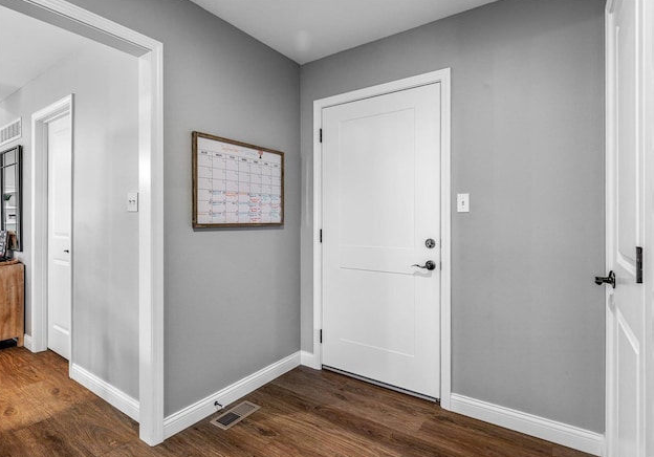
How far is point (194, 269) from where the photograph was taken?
2.21 metres

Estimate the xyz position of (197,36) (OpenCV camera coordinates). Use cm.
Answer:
(-77, -114, 220)

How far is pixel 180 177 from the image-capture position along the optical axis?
2122 mm

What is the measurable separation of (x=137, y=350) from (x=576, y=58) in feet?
9.60

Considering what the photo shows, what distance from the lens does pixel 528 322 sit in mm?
2044

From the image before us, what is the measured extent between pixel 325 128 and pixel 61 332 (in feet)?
9.36

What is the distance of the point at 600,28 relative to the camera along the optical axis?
183 cm

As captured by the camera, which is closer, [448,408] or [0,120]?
[448,408]

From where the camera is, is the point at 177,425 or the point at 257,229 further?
the point at 257,229

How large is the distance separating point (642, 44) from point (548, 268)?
1281 millimetres

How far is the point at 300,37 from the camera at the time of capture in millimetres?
2545

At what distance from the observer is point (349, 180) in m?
2.72

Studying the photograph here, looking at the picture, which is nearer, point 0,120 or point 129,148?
point 129,148

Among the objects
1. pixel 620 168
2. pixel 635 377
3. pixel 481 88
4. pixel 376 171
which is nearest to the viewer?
pixel 635 377

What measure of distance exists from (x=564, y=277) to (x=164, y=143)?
2259 millimetres

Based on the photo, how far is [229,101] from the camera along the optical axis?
7.90 ft

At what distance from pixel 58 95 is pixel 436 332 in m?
3.40

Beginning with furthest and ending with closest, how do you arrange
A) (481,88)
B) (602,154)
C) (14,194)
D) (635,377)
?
(14,194) > (481,88) > (602,154) > (635,377)

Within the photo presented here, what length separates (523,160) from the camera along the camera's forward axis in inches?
80.6

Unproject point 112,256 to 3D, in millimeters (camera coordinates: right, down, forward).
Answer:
(-1372, 177, 2383)

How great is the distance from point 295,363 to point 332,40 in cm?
244

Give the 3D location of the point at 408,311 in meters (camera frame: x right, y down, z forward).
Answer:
(0.55, 0.56, 2.50)

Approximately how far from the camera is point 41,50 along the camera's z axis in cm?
277
